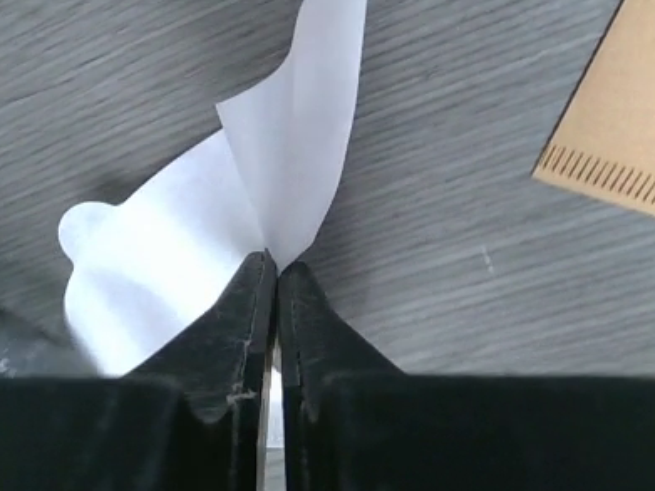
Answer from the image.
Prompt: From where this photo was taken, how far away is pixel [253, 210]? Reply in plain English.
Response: 5.9 inches.

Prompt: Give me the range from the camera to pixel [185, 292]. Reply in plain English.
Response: 6.3 inches or so.

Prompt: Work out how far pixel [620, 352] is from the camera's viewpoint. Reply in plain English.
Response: Somewhere near 6.6 inches.

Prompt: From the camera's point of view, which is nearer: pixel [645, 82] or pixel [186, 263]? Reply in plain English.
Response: Pixel [645, 82] is nearer.

